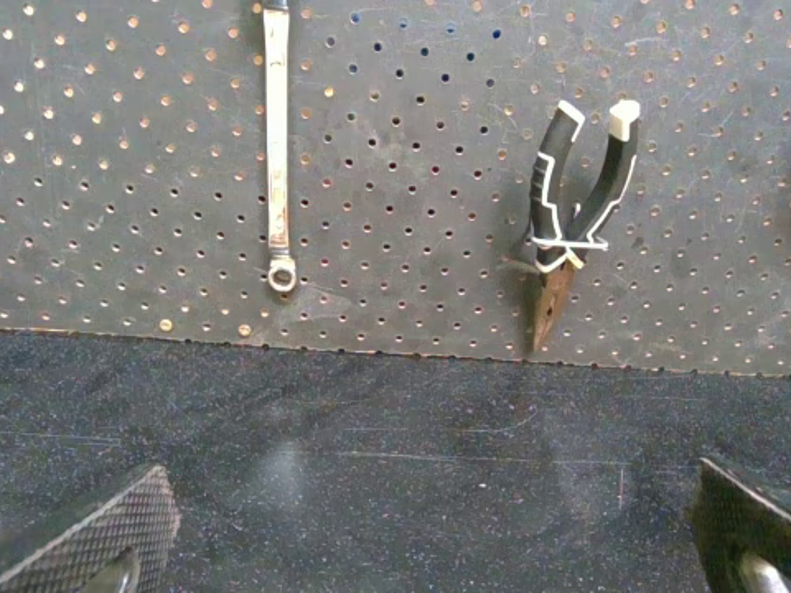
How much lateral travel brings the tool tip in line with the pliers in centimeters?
7.8 to the right
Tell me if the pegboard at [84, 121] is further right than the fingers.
No.
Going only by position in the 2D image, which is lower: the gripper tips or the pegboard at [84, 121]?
The gripper tips.
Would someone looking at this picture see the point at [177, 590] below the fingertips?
Yes.
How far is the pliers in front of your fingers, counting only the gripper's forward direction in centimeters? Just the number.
26.1
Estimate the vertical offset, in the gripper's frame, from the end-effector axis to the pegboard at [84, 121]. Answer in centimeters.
3.0 up
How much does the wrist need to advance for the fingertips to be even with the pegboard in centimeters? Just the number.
23.2
